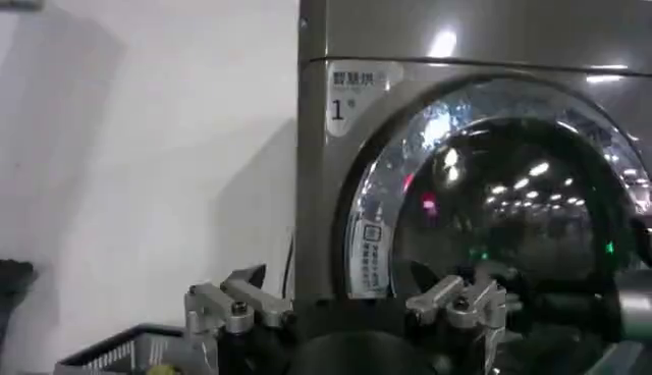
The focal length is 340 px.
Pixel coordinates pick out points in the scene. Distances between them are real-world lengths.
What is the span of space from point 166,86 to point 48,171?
0.537 meters

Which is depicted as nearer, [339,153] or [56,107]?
[339,153]

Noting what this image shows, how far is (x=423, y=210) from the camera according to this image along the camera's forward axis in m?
0.595

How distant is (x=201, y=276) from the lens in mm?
1243

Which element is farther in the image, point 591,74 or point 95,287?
point 95,287

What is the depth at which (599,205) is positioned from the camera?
1.947 ft

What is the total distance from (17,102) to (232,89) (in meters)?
0.789

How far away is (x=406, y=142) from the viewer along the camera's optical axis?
54.5cm

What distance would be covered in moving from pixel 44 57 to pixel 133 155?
49.0 centimetres

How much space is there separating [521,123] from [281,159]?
0.851 m

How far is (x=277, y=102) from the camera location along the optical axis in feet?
4.138

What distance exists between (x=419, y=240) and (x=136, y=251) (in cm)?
109.1

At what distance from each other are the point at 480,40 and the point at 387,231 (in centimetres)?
35.7

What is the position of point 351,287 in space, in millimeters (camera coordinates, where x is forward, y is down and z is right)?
(527, 150, 39)

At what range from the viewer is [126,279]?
1.236 m

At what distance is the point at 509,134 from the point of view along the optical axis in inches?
22.98

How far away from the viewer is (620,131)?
577mm

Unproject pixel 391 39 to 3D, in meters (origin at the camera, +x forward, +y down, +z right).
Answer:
(0.544, -0.248, 0.105)

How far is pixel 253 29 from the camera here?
1.265 m

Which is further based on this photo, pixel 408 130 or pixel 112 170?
pixel 112 170

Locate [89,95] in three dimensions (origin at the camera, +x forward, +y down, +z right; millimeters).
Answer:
(1241, -359, -885)
